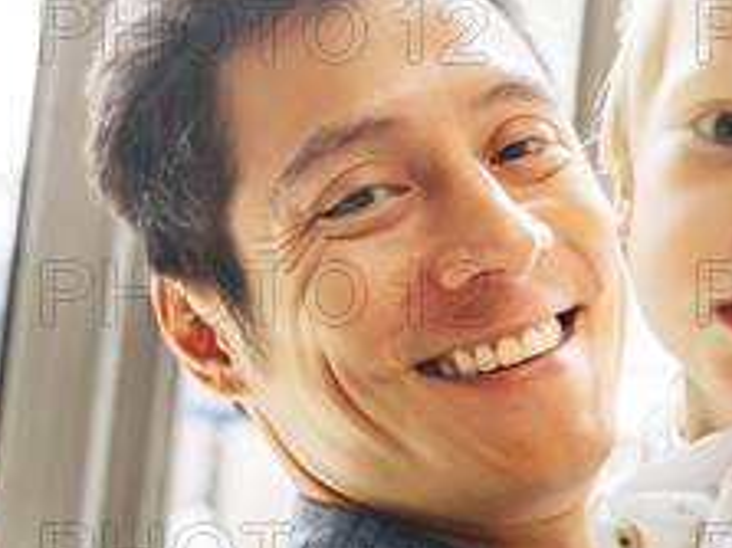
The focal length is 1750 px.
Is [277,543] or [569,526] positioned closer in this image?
[569,526]

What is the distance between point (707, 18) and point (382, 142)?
1.28ft

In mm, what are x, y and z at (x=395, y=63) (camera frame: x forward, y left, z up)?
(1402, -23, 166)

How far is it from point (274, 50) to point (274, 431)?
33cm

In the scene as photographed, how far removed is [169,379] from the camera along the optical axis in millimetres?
2076

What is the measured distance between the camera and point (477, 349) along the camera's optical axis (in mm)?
1341

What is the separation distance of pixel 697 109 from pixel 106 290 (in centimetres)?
112

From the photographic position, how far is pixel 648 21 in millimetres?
1130

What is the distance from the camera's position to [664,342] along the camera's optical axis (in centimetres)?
106

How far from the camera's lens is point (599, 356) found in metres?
1.40

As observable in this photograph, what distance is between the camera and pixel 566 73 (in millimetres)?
2041

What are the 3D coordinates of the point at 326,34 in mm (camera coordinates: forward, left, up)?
(1419, 32, 191)

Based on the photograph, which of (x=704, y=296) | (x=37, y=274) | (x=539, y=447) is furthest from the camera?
(x=37, y=274)

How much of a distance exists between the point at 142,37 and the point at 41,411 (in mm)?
679

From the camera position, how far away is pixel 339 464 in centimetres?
142

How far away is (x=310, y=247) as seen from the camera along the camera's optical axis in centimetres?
139

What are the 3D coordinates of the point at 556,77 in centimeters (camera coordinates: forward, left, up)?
(165, -18, 18)

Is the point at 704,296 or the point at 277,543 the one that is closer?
the point at 704,296

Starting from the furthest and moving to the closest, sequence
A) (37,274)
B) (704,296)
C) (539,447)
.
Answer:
(37,274) > (539,447) > (704,296)

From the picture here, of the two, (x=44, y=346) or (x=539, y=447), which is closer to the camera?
(x=539, y=447)

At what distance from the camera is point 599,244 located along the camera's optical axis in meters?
1.43

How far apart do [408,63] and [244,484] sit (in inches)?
36.5

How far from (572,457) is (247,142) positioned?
1.21 feet
